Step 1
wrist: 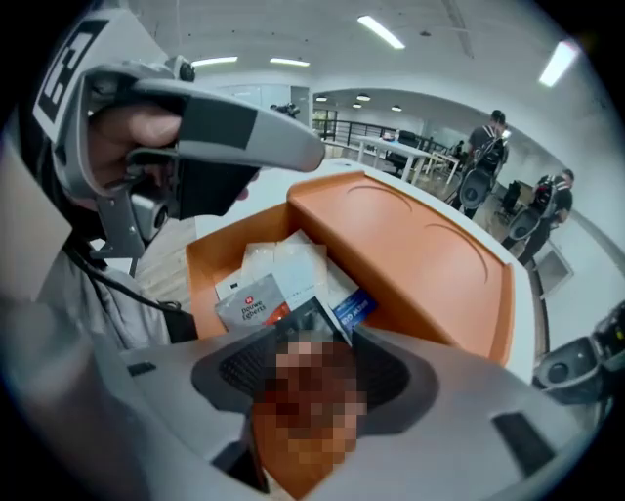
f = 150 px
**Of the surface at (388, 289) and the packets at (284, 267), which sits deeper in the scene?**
packets at (284, 267)

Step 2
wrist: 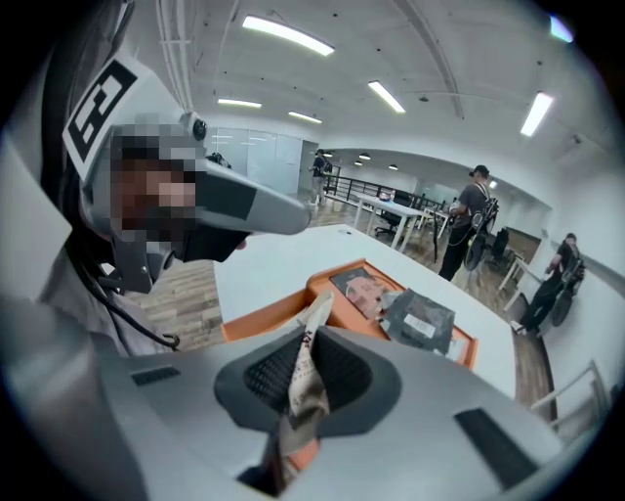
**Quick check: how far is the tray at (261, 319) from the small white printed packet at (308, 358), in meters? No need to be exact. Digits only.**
0.11

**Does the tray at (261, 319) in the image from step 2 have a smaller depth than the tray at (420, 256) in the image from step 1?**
No.

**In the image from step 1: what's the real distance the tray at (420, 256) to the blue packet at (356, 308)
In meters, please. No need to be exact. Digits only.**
0.07

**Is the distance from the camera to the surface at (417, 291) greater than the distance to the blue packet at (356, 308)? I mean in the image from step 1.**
No.

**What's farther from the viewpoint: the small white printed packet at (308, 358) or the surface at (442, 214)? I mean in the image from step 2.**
surface at (442, 214)

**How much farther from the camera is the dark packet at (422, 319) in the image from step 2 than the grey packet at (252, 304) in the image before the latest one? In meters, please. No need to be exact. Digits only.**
0.03

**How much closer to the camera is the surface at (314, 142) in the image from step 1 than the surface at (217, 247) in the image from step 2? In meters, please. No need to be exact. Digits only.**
0.05

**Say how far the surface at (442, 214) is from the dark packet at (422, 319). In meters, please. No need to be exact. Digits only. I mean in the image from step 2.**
4.98

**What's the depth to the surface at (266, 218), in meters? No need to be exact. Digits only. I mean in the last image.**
0.08

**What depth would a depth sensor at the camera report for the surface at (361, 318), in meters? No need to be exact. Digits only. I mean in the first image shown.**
0.12

